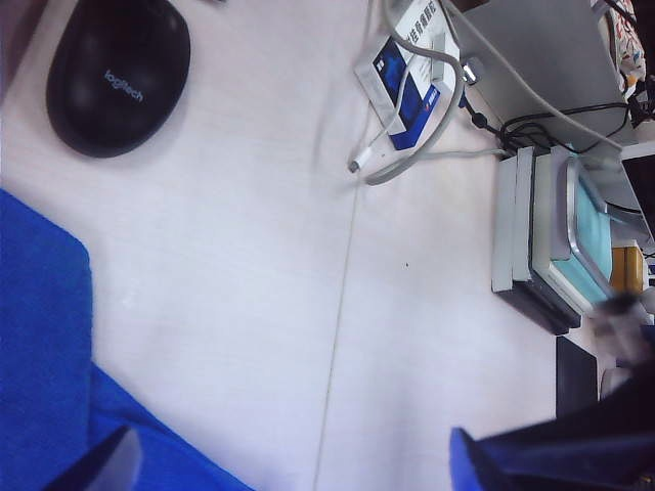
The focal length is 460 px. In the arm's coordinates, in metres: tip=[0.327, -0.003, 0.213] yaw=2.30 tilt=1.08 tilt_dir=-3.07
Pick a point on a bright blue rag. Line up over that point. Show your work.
Bright blue rag: pixel (62, 404)
Where the gripper would land: (19, 396)
Error right in the image: about 0.018 m
Error up in the image: about -0.004 m
Image right, in the arm's axes = (cos(yaw), sin(yaw)) = (cos(2.30), sin(2.30)) = (-0.666, 0.746)
Image up, in the arm's axes = (-sin(yaw), cos(yaw)) = (-0.746, -0.666)
Move = error right * image right + error up * image up = 0.018 * (-0.666, 0.746) + (-0.004) * (-0.746, -0.666) = (-0.009, 0.016) m
Target = tip + move = (0.327, -0.003) + (-0.009, 0.016) = (0.318, 0.013) m
Distance to move = sqrt((-0.009)^2 + 0.016^2) = 0.018 m
Lined up before moving (within 0.02 m)? 0.018 < 0.02, so yes
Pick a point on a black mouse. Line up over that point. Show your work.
Black mouse: pixel (119, 71)
Where the gripper would land: (19, 396)
Error right in the image: about 0.006 m
Error up in the image: about 0.152 m
Image right, in the arm's axes = (cos(yaw), sin(yaw)) = (cos(2.30), sin(2.30)) = (-0.666, 0.746)
Image up, in the arm's axes = (-sin(yaw), cos(yaw)) = (-0.746, -0.666)
Move = error right * image right + error up * image up = 0.006 * (-0.666, 0.746) + 0.152 * (-0.746, -0.666) = (-0.117, -0.097) m
Target = tip + move = (0.327, -0.003) + (-0.117, -0.097) = (0.210, -0.100) m
Distance to move = sqrt((-0.117)^2 + (-0.097)^2) = 0.152 m
Lined up before moving (within 0.02 m)? 0.152 >= 0.02, so no
